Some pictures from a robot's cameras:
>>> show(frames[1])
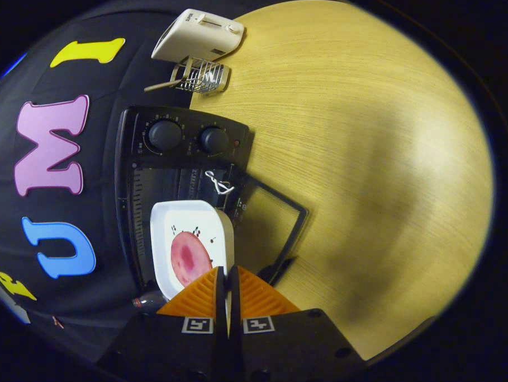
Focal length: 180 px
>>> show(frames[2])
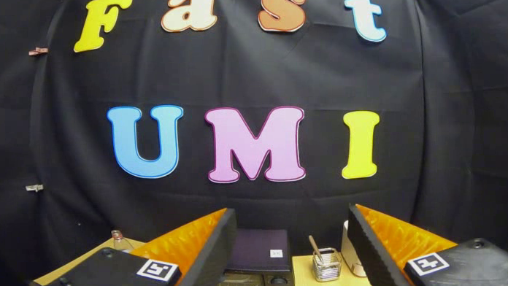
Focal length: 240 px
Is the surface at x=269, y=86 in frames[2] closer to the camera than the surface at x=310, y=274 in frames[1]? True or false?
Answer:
False.
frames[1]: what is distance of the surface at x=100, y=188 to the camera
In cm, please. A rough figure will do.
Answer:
54
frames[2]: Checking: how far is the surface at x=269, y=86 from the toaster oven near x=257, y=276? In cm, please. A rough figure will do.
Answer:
88
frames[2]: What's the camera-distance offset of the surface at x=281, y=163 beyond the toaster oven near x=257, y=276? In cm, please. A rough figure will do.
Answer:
54
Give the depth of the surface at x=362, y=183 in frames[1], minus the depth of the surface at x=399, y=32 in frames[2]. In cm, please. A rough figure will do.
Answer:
-96
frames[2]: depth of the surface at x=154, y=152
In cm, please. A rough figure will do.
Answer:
101
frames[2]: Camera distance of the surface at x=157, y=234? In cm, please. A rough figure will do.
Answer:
101
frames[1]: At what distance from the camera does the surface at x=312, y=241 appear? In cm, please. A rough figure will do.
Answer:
22
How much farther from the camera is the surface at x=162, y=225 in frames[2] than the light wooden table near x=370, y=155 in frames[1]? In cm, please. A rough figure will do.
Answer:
85
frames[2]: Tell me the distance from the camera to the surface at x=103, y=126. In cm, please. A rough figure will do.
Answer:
98
